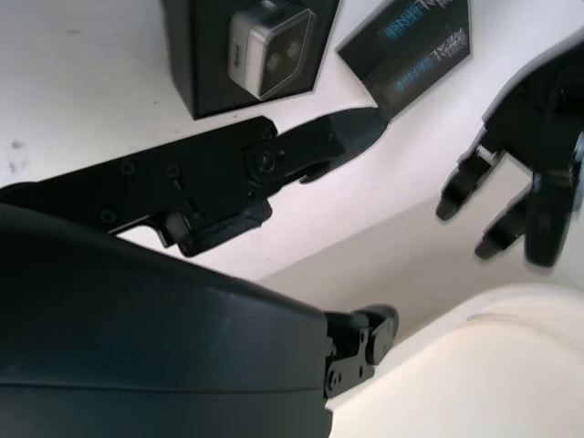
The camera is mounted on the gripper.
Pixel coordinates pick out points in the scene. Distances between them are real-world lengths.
- Tell me how far it is between the spot at (427, 366) and the spot at (365, 286).
- about 0.265 m
- Is it the spot at (427, 366) or the spot at (260, 87) that's farther from the camera?
- the spot at (427, 366)
- distance camera the spot at (432, 332)
- about 0.780 m
- How far apart, point to point, are the spot at (540, 135) and the spot at (86, 138)?
- about 0.303 m
- What's the spatial distance between the spot at (260, 87) and the spot at (369, 182)?
- about 0.409 m
- For the spot at (369, 182) and the spot at (86, 138), how much farther from the camera is the first?
- about 0.346 m
- In terms of depth, which comes first from the camera: the spot at (540, 135) or the spot at (365, 286)?
- the spot at (540, 135)
